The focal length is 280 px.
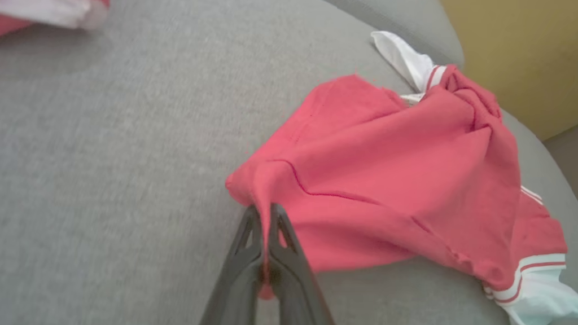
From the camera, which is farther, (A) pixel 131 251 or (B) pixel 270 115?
(B) pixel 270 115

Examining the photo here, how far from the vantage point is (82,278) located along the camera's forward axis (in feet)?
0.381

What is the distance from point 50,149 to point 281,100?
158 millimetres

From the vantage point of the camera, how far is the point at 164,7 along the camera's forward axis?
22.0cm

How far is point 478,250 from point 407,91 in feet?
0.636

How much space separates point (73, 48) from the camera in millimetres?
163

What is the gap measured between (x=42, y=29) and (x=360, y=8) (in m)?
0.588

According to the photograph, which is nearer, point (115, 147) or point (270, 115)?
point (115, 147)

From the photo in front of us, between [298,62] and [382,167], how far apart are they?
13.6cm

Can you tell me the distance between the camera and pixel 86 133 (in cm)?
14.4

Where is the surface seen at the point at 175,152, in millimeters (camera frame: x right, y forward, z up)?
(-69, 164, 6)

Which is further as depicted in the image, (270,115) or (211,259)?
(270,115)

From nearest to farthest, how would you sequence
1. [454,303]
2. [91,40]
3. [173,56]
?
[91,40] < [173,56] < [454,303]

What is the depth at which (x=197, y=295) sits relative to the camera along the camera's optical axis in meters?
0.138

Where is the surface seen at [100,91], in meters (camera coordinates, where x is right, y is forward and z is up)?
(-0.112, 0.158, 0.043)

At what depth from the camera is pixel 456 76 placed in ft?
1.044

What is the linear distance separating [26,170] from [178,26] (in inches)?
5.89

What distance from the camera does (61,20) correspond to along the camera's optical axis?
14.3 centimetres

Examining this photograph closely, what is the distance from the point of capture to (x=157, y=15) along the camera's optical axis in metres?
0.211

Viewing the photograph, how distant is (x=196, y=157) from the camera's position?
16.9 cm

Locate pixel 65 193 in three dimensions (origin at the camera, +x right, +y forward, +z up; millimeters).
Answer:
(-112, 127, -15)

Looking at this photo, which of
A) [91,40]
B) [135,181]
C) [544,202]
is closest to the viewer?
[135,181]

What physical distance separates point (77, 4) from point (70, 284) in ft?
0.490
